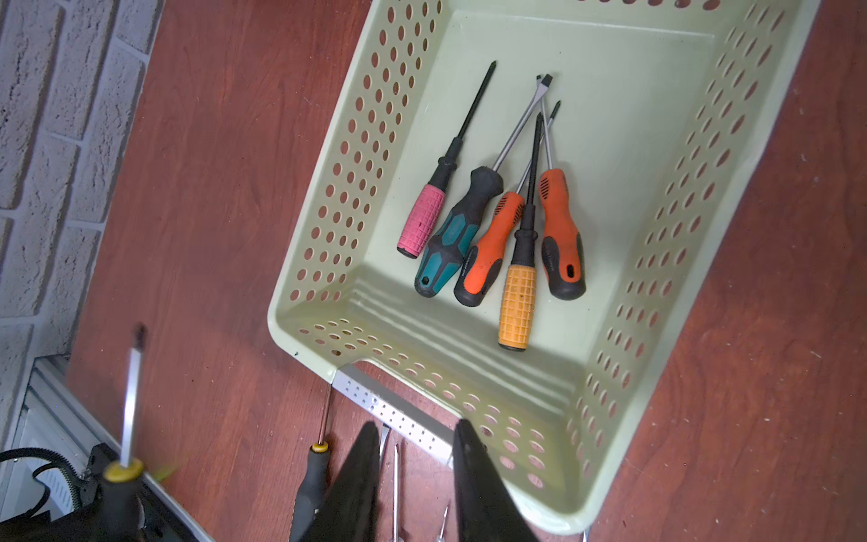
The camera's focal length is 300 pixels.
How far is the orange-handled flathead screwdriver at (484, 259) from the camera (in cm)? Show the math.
Actual span ≈ 8.7 cm
Edges: (465, 305), (515, 189)
Span in the image = √((515 - 465)² + (305 - 189)²) = 126 px
Depth = focal length × actual span / span in the image = 300 × 8.7 / 126 = 20.7 cm
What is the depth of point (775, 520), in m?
0.17
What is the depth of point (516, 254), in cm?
21.5
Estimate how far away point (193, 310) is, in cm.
35.9
